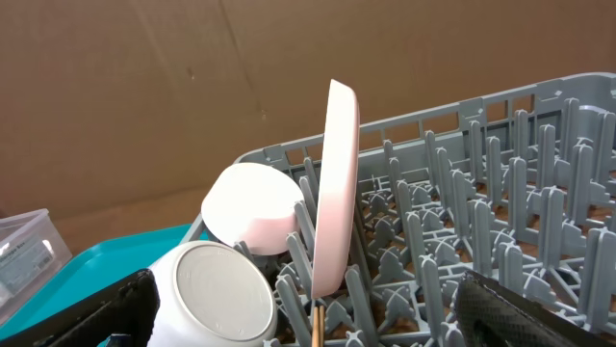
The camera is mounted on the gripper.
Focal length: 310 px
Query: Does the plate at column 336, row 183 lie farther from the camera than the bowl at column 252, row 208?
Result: No
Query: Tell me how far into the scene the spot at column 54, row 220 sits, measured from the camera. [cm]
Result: The camera is 79 cm from the spot at column 54, row 220.
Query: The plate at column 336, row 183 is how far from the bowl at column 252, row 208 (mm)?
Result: Roughly 158 mm in a straight line.
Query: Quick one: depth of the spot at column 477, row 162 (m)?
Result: About 0.42 m.
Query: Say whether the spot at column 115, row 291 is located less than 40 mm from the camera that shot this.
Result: No
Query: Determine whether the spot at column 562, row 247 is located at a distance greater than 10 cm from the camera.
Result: Yes
